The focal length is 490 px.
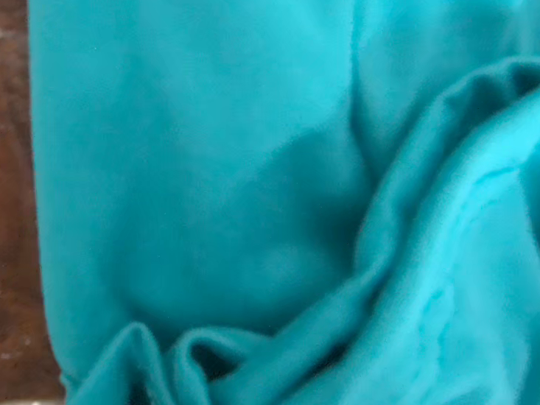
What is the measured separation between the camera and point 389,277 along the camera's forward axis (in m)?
0.10

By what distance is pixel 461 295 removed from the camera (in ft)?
0.38

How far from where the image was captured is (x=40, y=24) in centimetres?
6.7

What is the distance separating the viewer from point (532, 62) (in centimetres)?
11.0

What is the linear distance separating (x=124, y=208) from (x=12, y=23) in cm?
3.5

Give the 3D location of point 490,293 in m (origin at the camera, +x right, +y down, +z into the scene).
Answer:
(0.041, 0.016, 0.123)

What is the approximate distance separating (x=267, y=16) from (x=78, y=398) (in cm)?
6.8

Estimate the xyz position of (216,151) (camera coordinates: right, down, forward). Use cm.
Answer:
(-1.0, -0.8, 8.7)

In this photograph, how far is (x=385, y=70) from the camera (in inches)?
3.90

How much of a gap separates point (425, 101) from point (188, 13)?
0.165ft

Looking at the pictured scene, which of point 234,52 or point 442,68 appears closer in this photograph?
point 234,52

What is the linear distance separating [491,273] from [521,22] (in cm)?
4.7

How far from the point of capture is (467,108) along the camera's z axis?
0.11m

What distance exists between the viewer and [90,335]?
87mm

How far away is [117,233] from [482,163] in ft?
0.22

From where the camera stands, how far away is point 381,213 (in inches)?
4.07

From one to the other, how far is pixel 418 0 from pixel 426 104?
18mm

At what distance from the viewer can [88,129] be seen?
0.251 ft

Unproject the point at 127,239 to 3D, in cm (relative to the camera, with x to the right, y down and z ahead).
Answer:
(-2.5, 0.6, 8.6)

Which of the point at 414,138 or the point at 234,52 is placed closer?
the point at 234,52

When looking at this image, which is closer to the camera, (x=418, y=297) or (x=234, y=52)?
(x=234, y=52)
